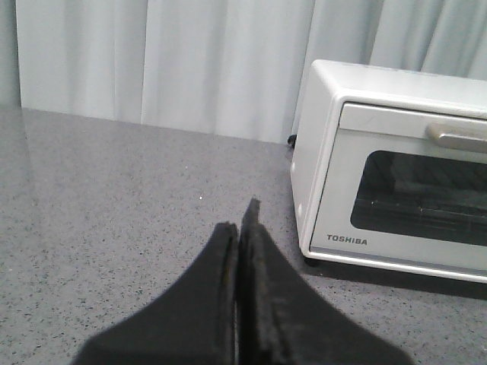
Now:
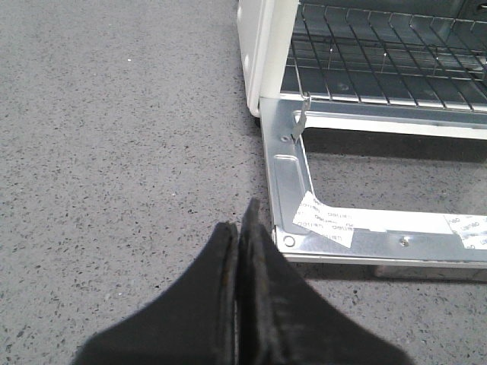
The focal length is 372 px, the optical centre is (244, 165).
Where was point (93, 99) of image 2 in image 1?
[171, 230]
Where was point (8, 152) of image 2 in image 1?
[104, 272]
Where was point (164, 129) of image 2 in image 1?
hidden
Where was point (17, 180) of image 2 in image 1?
[109, 297]
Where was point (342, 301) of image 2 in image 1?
out of view
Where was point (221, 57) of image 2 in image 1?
[275, 199]
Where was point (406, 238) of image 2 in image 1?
out of view
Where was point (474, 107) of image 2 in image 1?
out of view
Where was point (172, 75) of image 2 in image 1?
[234, 213]
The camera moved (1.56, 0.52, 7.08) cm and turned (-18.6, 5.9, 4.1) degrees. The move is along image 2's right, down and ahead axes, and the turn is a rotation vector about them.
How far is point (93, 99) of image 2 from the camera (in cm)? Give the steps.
Match in image 1: (171, 230)
Lens distortion: small
With the camera's turn undone = (171, 230) rotated by (18.6, -5.9, -4.1) degrees = (131, 115)
Parallax in x = 131 - 93 = 38 px
Pixels from centre = 131 - 244 = -113 px
Depth = (focal length · move right - pixels from centre · move ahead) / parallax = (372 · 1.56 - (-113) · 7.08) / 38 = (580.32 - (-800.04)) / 38 = 1380.36 / 38 = 36.3 cm
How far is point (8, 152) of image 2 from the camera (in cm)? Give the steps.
Match in image 1: (104, 272)
Lens distortion: small
With the camera's turn undone = (104, 272) rotated by (18.6, -5.9, -4.1) degrees = (69, 161)
Parallax in x = 69 - 8 = 61 px
Pixels from centre = 69 - 244 = -175 px
Depth = (focal length · move right - pixels from centre · move ahead) / parallax = (372 · 1.56 - (-175) · 7.08) / 61 = (580.32 - (-1239)) / 61 = 1819.32 / 61 = 29.8 cm
